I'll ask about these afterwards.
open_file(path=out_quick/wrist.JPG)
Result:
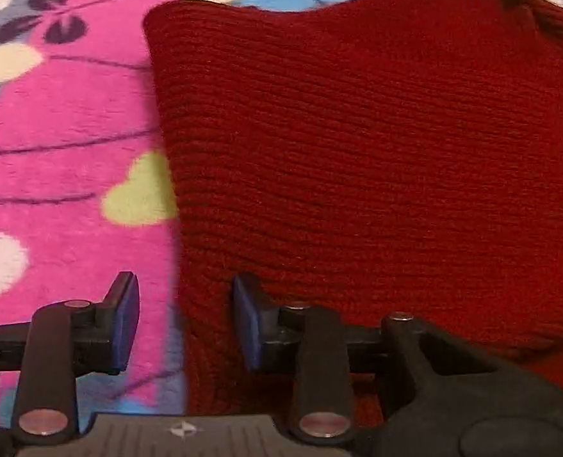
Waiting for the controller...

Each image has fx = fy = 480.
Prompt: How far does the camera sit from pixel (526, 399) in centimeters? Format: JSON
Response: {"result_cm": 6.9}

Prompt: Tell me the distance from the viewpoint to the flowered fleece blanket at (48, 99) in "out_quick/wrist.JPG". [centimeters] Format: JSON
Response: {"result_cm": 21.7}

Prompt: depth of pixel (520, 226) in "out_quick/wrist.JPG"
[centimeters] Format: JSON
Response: {"result_cm": 19.4}

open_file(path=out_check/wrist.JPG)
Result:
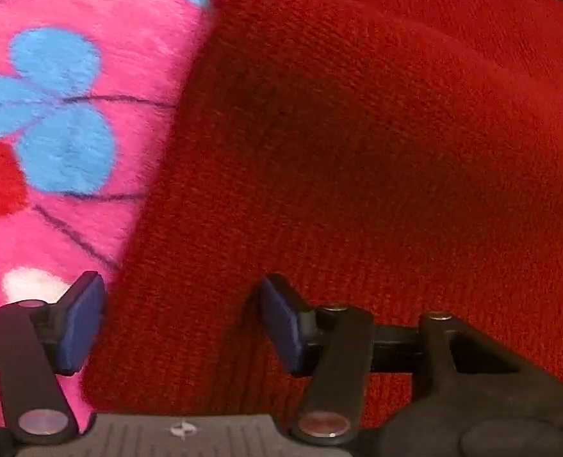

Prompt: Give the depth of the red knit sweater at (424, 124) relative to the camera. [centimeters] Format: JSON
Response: {"result_cm": 16.4}

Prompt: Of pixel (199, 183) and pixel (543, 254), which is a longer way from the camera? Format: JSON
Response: {"result": "pixel (543, 254)"}

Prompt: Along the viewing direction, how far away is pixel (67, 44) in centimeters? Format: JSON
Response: {"result_cm": 17.4}

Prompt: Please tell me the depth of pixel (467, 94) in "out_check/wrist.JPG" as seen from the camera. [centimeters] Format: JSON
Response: {"result_cm": 16.9}

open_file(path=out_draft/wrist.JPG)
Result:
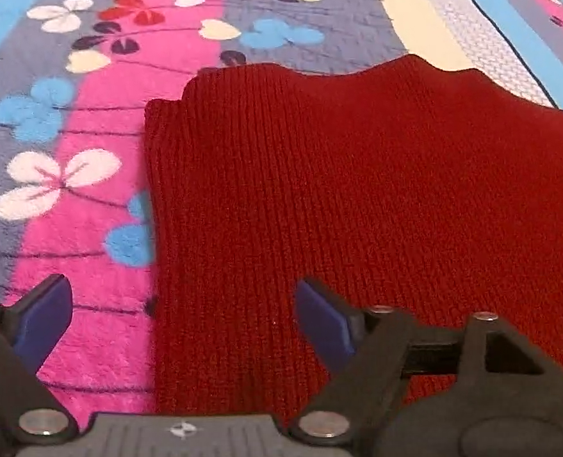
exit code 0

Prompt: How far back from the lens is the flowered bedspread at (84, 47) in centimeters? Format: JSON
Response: {"result_cm": 37.4}

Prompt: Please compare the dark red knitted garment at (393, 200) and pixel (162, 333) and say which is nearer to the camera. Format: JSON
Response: {"result": "pixel (162, 333)"}

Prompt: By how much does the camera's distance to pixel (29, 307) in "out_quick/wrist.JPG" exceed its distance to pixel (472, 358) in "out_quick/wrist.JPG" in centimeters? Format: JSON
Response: {"result_cm": 8.1}

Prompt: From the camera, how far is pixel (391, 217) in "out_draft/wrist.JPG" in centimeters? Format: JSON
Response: {"result_cm": 28.4}

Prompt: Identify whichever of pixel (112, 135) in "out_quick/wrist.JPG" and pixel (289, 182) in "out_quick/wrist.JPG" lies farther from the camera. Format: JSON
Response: {"result": "pixel (112, 135) in \"out_quick/wrist.JPG\""}

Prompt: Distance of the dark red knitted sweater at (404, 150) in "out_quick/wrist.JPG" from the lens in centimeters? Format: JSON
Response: {"result_cm": 20.4}

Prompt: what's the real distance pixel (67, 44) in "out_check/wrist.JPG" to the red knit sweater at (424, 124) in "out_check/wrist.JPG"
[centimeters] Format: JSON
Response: {"result_cm": 14.6}

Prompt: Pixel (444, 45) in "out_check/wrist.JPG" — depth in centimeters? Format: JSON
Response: {"result_cm": 17.4}

